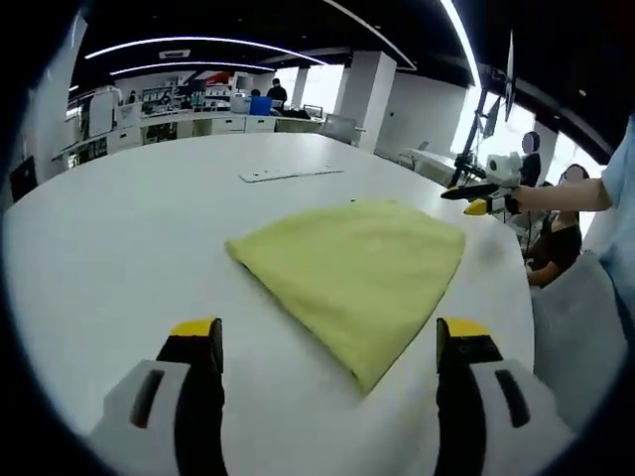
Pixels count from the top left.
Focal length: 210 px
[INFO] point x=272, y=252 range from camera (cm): 22.7
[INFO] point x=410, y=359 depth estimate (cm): 14.8
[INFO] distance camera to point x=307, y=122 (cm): 261.9
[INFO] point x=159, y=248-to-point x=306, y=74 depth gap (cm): 498.3
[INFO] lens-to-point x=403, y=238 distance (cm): 31.8
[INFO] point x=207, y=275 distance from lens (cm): 18.2
